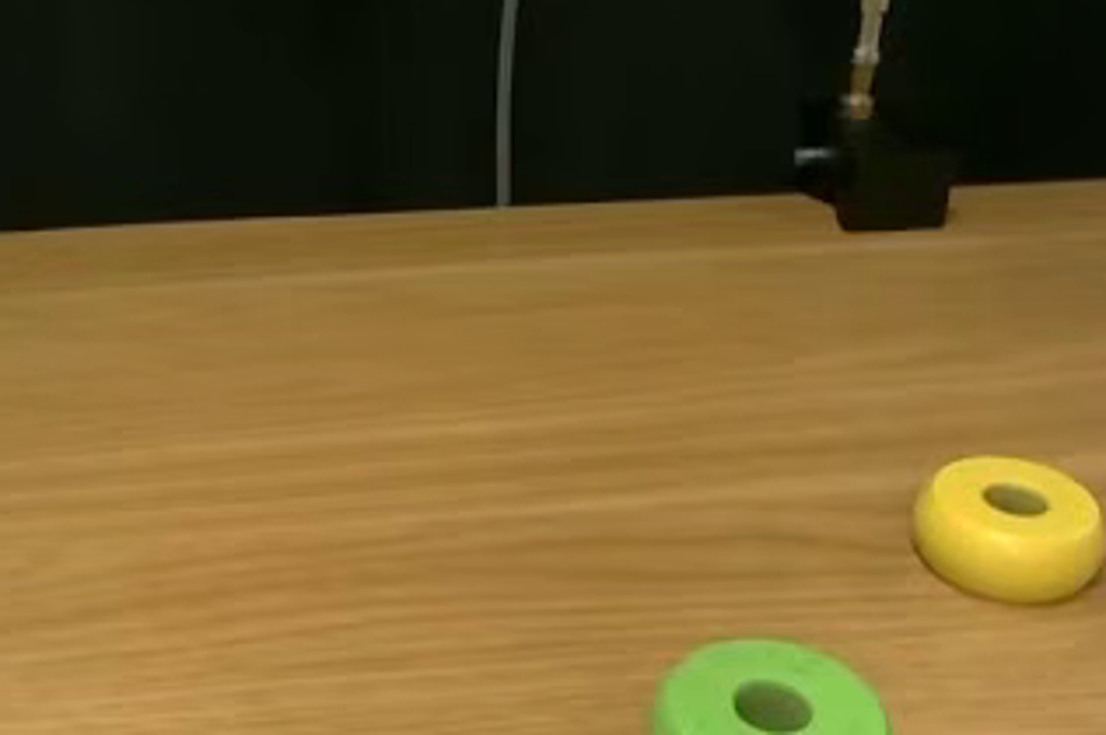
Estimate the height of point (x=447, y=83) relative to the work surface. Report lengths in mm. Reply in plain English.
Its height is 34 mm.

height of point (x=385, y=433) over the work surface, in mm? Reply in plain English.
It's 0 mm up.

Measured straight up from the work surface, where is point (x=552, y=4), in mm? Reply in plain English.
Its height is 69 mm.

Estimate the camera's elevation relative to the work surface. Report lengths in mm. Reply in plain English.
The camera is at 223 mm.

